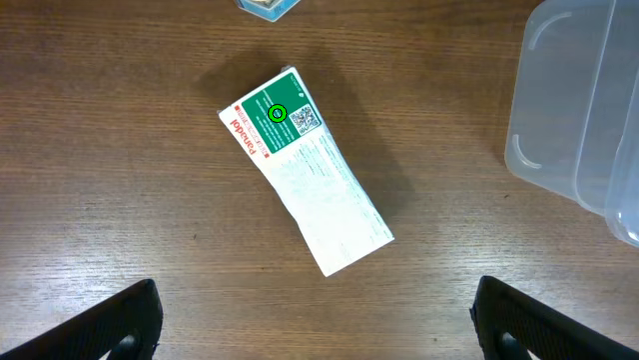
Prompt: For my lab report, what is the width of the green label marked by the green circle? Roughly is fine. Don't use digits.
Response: three centimetres

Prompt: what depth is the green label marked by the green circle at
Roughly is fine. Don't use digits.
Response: eighteen centimetres

